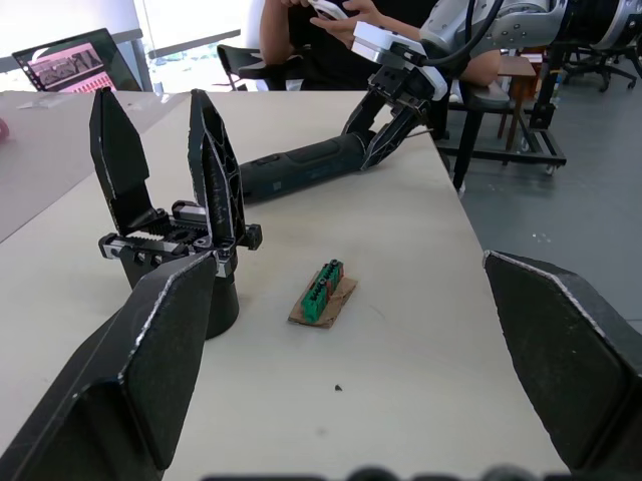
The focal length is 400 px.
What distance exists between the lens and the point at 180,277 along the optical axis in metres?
0.08

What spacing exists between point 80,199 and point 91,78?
70.5 cm

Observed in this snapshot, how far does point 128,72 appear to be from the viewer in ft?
3.55

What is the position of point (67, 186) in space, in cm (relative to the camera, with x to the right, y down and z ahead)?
(-28.4, -5.8, 44.3)

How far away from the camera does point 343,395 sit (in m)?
0.21

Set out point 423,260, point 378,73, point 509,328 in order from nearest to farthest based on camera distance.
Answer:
point 509,328 < point 423,260 < point 378,73

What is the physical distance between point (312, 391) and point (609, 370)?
6.87 inches

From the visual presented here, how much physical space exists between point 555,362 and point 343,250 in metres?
0.25

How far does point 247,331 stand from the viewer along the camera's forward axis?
0.837 ft

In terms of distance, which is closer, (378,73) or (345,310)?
(345,310)

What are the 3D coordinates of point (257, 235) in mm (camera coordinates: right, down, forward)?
(-36, -1, 226)

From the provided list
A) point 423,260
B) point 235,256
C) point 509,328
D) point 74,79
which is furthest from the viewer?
point 74,79

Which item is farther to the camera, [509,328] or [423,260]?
[423,260]

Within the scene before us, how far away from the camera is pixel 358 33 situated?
0.37 meters

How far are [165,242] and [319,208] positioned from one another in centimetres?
18.8

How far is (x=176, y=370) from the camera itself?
75 mm

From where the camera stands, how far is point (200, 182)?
19.0 cm

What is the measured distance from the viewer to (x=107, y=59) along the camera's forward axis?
1014 mm

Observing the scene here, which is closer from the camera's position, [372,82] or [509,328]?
[509,328]

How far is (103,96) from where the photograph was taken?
190 millimetres

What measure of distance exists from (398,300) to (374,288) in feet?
0.07

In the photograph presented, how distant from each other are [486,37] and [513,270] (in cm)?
34.0

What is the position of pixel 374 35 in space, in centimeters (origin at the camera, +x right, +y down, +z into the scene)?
(5.0, -18.7, 36.3)
